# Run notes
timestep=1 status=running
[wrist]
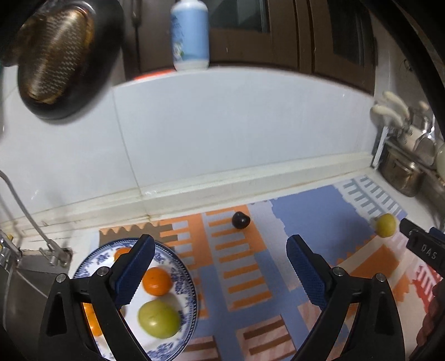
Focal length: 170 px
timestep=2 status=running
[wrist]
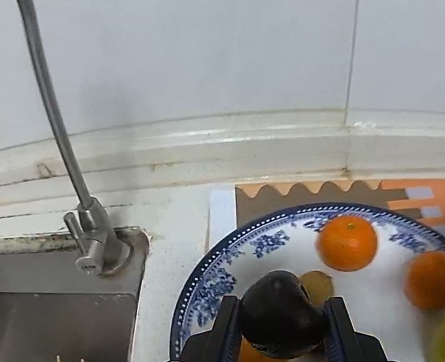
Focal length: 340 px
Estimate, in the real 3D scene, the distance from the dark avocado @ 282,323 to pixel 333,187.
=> about 20.9 cm
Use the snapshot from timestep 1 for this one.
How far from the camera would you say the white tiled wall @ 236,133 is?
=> about 28.0 cm
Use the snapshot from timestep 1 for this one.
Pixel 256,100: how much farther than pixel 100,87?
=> about 8.6 cm
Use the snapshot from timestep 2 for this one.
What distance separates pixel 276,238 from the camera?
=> about 24.3 cm
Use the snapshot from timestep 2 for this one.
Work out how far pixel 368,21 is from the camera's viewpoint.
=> about 24.4 cm
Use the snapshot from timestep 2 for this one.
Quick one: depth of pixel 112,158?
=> about 31.6 cm
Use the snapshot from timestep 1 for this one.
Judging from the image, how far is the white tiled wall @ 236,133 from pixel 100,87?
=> about 23.4 cm
